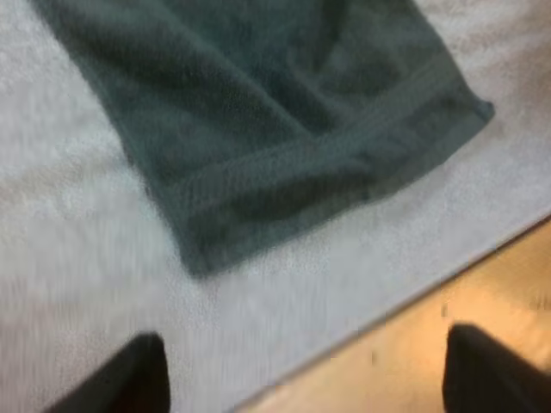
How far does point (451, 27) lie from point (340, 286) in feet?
0.791

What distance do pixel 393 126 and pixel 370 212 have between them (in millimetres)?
72

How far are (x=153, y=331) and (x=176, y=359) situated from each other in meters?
0.022

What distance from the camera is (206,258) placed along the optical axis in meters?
0.337

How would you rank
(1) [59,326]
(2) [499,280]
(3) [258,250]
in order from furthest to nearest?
1. (2) [499,280]
2. (3) [258,250]
3. (1) [59,326]

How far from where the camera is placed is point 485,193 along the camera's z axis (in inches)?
16.52

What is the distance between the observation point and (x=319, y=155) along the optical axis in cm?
37.8

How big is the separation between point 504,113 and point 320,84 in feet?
0.546

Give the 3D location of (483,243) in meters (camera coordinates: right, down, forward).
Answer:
(0.153, 0.021, 0.410)

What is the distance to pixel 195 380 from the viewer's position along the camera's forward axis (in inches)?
12.72

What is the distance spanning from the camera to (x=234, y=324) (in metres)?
0.336

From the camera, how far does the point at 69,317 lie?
1.006 ft

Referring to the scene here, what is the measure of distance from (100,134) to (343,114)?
171 millimetres

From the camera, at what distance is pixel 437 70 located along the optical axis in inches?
16.78

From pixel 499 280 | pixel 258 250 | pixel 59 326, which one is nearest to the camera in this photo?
pixel 59 326

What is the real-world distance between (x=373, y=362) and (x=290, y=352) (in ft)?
0.197

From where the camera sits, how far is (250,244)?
34.9cm

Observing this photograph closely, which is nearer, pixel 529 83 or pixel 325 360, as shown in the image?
pixel 325 360

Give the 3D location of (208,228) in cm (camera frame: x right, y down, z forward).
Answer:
(-5.1, 0.8, 34.1)

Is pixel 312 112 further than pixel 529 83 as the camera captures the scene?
No

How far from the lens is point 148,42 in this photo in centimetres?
35.2

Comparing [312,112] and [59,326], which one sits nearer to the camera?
[59,326]

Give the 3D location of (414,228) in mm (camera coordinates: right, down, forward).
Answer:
(95, 9, 392)
